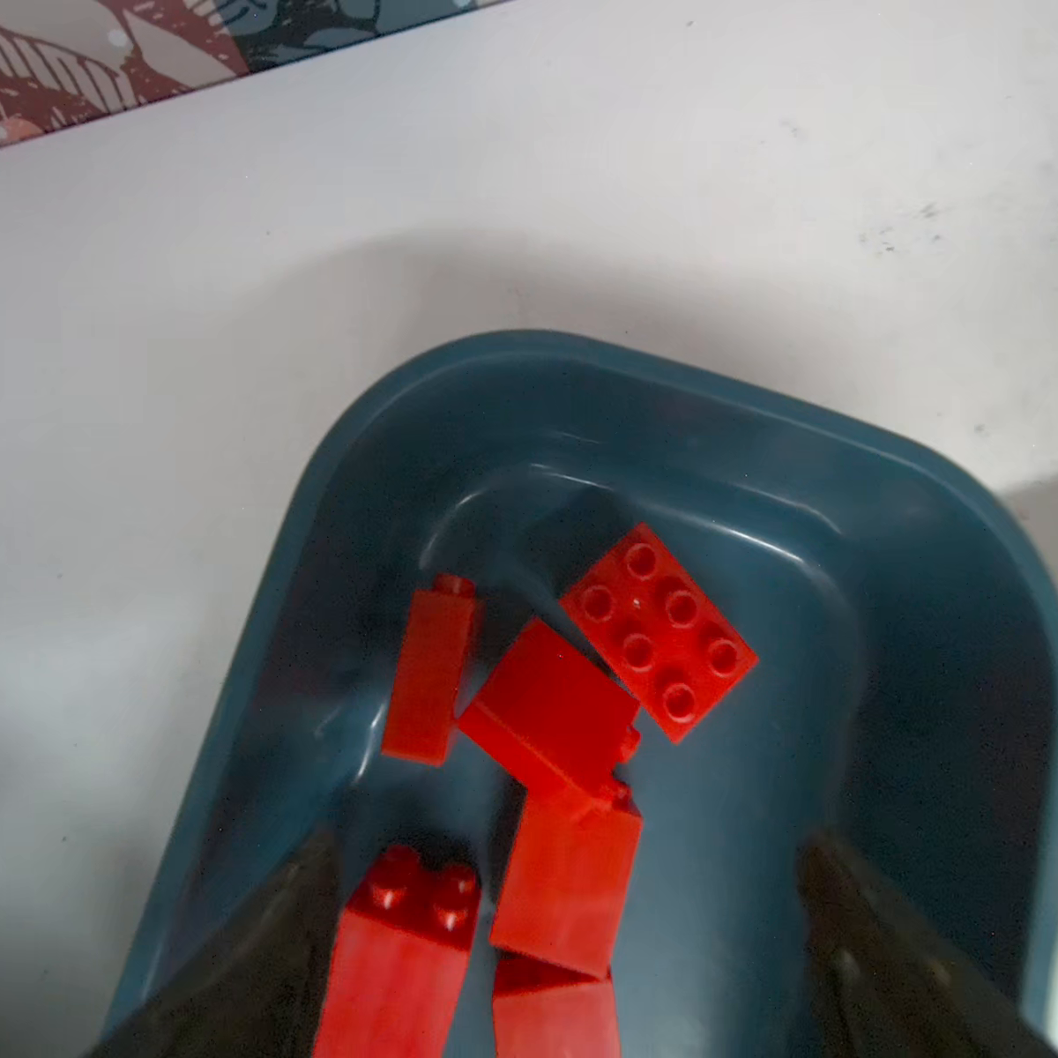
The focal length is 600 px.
Q: Need to know how long the red plastic brick located at (637,604) is before moving on. Measure in centimetres. Round it. Digits only.
A: 5
Q: I'd like to know the width of the red plastic brick located at (637,604). Measure in centimetres. Round it. Digits only.
A: 3
